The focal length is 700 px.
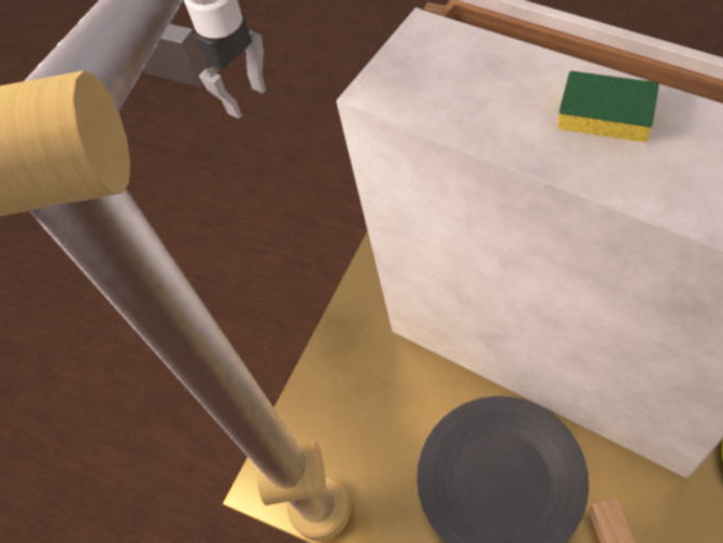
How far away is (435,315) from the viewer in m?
1.019

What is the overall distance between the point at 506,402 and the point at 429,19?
0.564 metres

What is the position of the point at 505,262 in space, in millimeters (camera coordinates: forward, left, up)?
(794, -164, 10)

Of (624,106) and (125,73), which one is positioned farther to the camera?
(624,106)

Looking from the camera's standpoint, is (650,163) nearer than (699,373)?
Yes

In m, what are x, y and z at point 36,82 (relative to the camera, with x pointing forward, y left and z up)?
(0.373, 0.166, 0.097)

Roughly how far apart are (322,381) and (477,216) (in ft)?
1.607

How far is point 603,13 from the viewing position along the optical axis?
2548 millimetres

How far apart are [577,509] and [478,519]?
5.43 inches

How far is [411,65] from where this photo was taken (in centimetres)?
75.4

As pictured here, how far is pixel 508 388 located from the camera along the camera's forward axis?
3.544 ft

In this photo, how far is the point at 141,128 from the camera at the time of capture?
2.562m

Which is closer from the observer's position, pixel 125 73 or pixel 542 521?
pixel 125 73

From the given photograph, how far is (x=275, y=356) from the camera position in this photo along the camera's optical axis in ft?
6.540

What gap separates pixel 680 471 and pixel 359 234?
1351 millimetres

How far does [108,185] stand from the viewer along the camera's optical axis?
0.380m

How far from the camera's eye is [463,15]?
84.3cm

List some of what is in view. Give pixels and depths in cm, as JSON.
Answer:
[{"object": "plate", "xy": [502, 474], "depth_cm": 101.1}, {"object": "sponge", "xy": [608, 106], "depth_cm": 64.7}]
